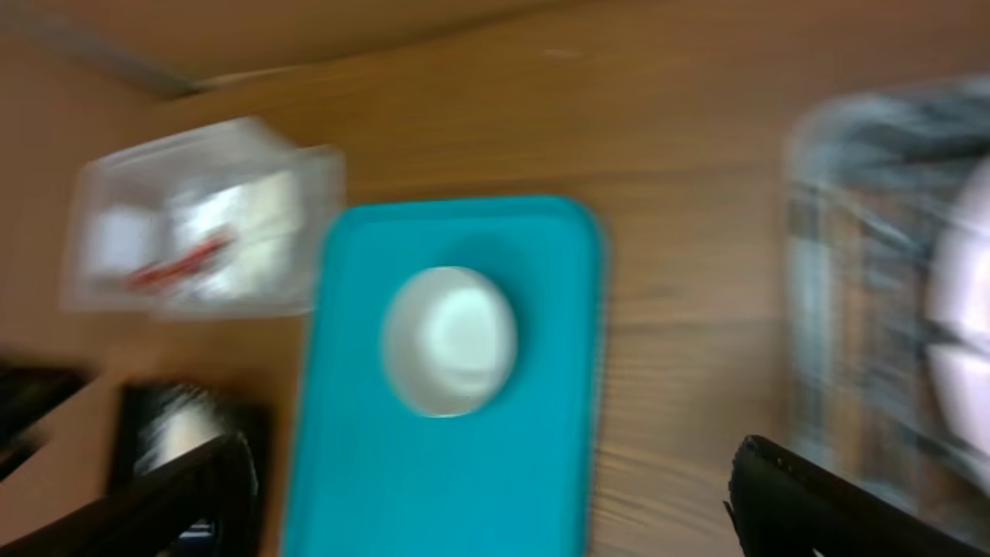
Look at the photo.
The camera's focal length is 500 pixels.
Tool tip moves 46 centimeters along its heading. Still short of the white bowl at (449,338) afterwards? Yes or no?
no
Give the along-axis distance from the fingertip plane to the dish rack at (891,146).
20.7 centimeters
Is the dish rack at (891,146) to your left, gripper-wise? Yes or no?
no
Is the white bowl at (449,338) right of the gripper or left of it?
left
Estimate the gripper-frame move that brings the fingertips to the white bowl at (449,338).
left 3.9 centimeters, down 16.7 centimeters and forward 31.6 centimeters
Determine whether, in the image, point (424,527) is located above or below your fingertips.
below
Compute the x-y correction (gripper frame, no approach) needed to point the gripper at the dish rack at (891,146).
right 21.8 centimeters and up 2.3 centimeters
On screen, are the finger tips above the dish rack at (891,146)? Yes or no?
no
